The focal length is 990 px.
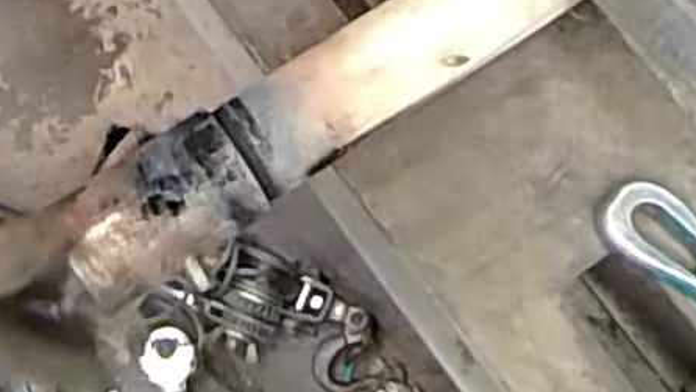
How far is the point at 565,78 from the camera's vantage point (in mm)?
588

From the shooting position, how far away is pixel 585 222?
0.568 meters

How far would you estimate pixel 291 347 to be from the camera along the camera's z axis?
1084 millimetres

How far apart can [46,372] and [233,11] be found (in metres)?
0.236

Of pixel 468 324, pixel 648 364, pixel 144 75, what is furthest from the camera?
pixel 144 75

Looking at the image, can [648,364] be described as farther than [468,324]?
Yes

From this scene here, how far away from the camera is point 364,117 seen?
526 millimetres

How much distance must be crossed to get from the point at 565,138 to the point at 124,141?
671 millimetres

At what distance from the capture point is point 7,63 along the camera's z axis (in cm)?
114.2

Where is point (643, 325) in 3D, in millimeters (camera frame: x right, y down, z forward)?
(197, 86, 671)

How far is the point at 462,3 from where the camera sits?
1.747 ft

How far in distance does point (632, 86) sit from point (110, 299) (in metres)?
0.323

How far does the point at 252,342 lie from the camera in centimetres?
106.0

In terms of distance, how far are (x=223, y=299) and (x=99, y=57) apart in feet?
1.126

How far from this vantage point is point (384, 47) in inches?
20.66

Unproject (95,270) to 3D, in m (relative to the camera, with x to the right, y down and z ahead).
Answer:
(-0.127, 0.038, 0.491)

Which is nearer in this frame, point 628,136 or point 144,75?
point 628,136

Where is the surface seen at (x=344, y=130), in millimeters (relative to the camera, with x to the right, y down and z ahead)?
(-2, -35, 523)

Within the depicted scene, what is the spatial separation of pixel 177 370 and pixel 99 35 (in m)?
0.420

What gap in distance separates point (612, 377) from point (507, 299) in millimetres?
70

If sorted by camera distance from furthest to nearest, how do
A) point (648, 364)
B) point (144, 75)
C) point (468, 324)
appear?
point (144, 75), point (648, 364), point (468, 324)

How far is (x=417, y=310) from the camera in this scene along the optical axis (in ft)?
2.169

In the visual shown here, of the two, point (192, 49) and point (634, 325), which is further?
point (192, 49)
